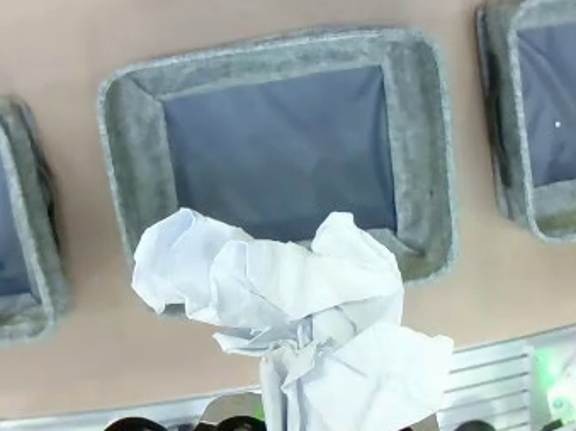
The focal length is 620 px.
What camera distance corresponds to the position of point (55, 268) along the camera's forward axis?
0.551 meters

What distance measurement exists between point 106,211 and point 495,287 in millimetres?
406

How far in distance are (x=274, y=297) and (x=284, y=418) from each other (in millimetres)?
22

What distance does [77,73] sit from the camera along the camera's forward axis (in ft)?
1.789

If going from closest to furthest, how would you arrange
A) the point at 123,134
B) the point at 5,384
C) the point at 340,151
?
the point at 123,134
the point at 340,151
the point at 5,384

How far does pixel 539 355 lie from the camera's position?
0.808 m

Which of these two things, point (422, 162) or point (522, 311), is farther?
point (522, 311)

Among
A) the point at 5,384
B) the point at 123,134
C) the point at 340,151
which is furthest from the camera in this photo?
the point at 5,384

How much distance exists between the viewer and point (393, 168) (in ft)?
1.893

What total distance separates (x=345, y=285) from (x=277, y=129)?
1.512 feet

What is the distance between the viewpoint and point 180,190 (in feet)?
1.877

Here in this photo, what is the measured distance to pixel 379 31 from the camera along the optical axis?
473 mm

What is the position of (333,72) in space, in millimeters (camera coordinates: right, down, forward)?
(42, -131, 553)

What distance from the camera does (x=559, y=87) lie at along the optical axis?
0.566 metres

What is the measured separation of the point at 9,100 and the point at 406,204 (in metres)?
0.391

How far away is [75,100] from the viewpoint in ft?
1.809

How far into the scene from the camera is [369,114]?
564 mm

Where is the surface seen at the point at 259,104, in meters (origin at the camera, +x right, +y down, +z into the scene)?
(-0.026, -0.102, 0.558)

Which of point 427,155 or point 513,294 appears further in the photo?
point 513,294

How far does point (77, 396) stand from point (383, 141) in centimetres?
42.1

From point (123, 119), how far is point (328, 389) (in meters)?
0.468

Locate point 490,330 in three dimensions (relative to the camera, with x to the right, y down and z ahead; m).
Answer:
(0.219, 0.125, 0.637)

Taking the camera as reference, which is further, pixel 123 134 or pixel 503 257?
pixel 503 257
